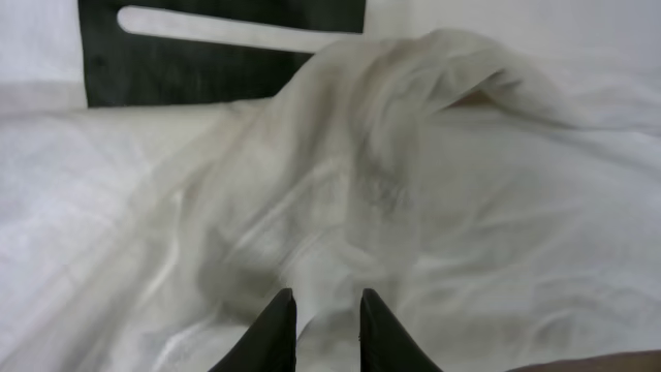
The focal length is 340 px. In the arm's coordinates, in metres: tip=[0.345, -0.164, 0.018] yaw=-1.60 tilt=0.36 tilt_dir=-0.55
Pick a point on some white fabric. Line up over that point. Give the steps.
White fabric: at (418, 180)
Going straight down, the gripper lands at: (317, 276)
Gap right in the picture ≈ 0.038 m
Gap up in the picture ≈ 0.032 m
Picture right, in the arm's axes = (cos(yaw), sin(yaw)) = (cos(-1.60), sin(-1.60)) = (-0.029, -1.000)
Picture up, in the arm's axes = (-sin(yaw), cos(yaw)) = (1.000, -0.029)
Move = gap right * picture right + gap up * picture up = 0.038 * (-0.029, -1.000) + 0.032 * (1.000, -0.029) = (0.031, -0.039) m
Target = tip + move = (0.345, -0.164) + (0.031, -0.039) = (0.376, -0.203) m
Distance to move = sqrt(0.031^2 + (-0.039)^2) = 0.050 m
Lined up before moving (within 0.02 m)? 0.050 >= 0.02, so no
